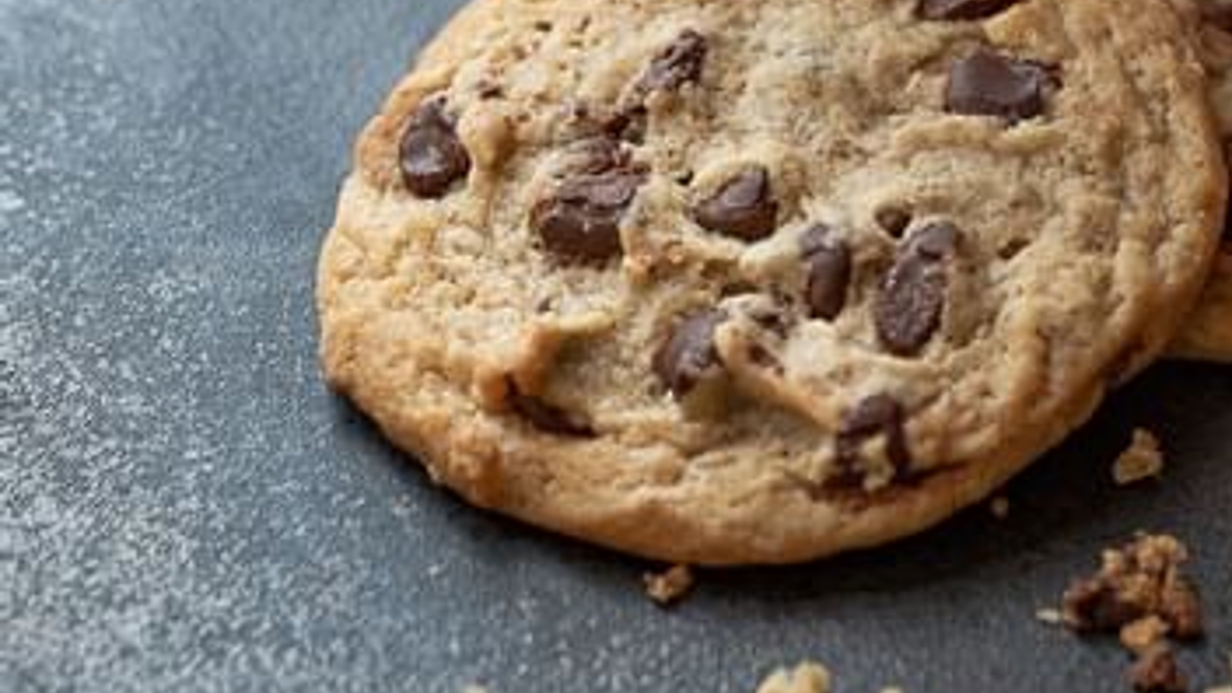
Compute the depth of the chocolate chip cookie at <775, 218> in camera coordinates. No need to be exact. 20 inches
